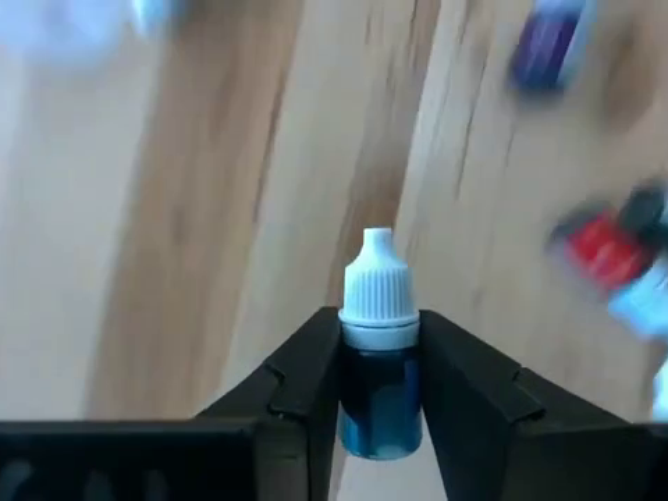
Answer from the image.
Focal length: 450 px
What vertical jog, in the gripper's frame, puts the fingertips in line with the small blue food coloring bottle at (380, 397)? 0.003 meters down
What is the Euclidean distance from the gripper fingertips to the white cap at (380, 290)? approximately 0.020 meters
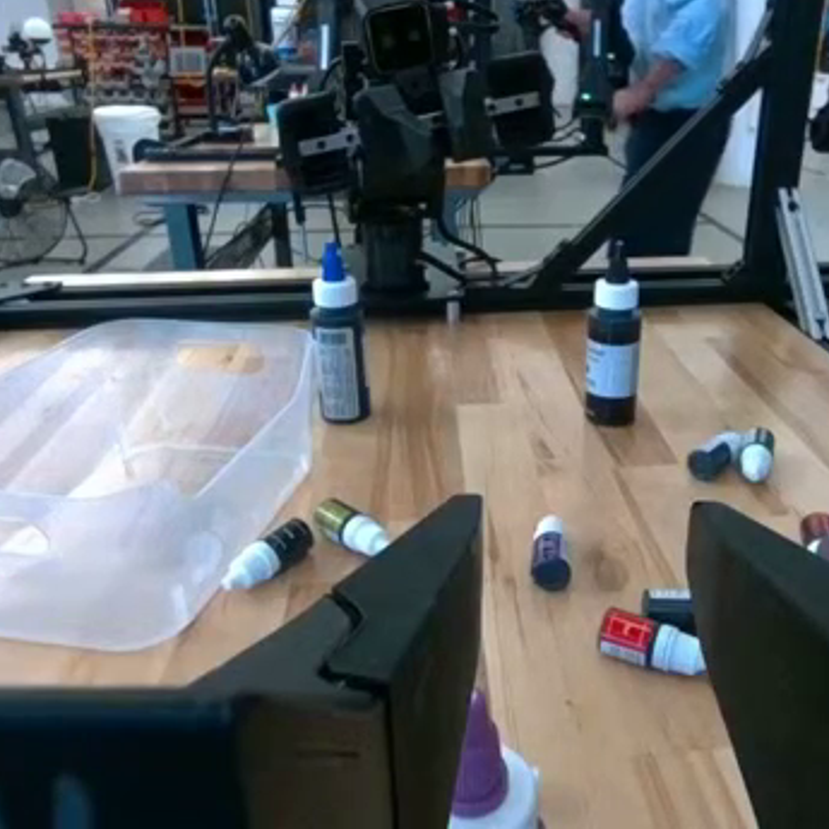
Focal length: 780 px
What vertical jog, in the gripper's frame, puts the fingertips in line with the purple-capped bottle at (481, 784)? 0.133 meters down
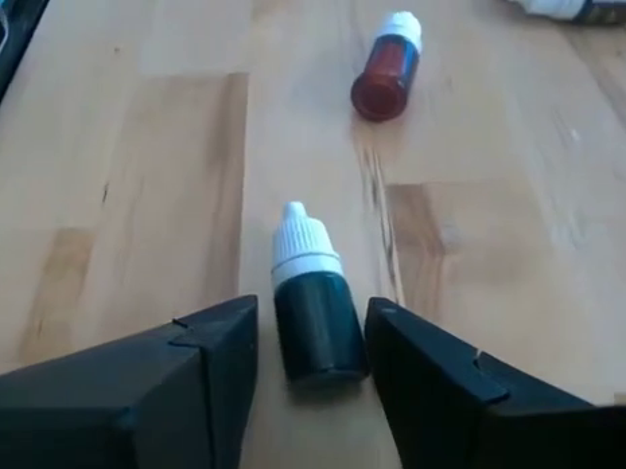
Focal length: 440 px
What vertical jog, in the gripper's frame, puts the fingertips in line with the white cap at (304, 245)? 0.019 meters up
